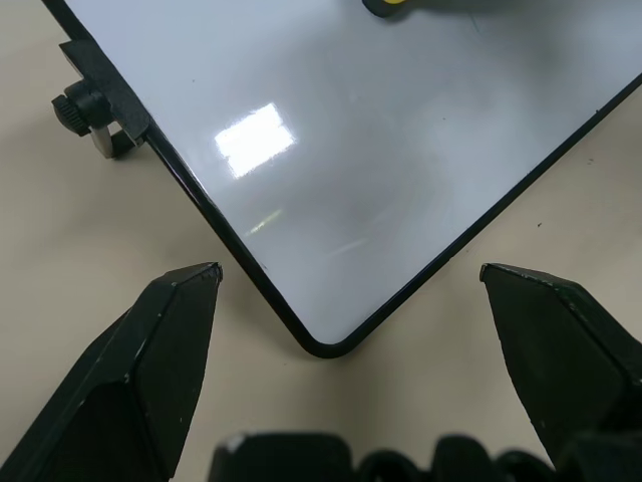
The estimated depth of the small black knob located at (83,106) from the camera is 116 millimeters.
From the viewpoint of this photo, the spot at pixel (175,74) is 127 millimeters away.
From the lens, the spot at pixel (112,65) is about 120 millimeters away.
